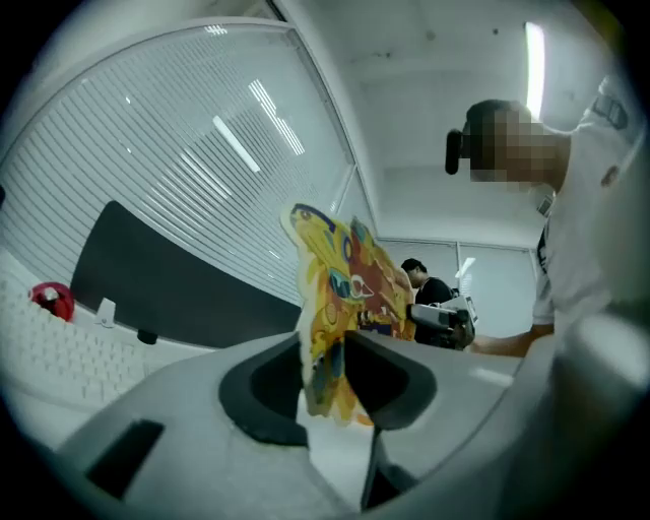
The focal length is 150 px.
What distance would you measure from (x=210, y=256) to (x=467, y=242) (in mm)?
2656

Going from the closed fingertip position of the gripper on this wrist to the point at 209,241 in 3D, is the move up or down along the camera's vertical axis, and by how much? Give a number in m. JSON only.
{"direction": "up", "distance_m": 0.102}

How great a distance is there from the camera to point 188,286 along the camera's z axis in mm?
328

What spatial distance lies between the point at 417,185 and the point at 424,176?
23.9 centimetres

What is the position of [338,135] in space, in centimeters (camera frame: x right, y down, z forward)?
(11.6, -100.5, 107.0)

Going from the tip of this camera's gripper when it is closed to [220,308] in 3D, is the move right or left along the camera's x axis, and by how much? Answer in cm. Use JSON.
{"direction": "left", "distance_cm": 33.2}

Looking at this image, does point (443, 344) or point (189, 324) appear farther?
point (189, 324)

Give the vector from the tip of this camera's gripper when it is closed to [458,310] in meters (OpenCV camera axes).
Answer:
(0.224, 0.039, 0.098)

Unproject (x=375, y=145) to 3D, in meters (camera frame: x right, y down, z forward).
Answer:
(0.784, -1.728, 2.008)

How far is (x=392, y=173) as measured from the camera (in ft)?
8.930

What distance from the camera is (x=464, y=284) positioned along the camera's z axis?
1522 millimetres

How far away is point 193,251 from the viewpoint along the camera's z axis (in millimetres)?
366

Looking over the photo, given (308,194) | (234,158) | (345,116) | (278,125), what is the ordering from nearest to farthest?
(234,158)
(278,125)
(308,194)
(345,116)

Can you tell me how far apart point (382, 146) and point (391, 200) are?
3.146 ft

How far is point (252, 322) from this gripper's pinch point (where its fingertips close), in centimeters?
52.8

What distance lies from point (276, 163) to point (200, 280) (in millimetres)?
559

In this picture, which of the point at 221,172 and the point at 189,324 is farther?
the point at 221,172

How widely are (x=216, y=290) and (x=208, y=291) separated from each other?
25 mm

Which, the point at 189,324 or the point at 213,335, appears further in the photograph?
the point at 213,335

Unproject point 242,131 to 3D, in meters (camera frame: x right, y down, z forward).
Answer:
(-0.304, -0.464, 0.431)

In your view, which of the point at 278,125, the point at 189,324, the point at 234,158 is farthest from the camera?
the point at 278,125

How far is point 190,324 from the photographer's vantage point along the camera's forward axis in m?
0.329

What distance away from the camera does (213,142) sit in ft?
1.176

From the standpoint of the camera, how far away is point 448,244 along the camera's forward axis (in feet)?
5.900

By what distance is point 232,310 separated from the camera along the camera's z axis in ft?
1.464

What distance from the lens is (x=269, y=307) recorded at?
585 millimetres

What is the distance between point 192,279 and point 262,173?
1.523 feet
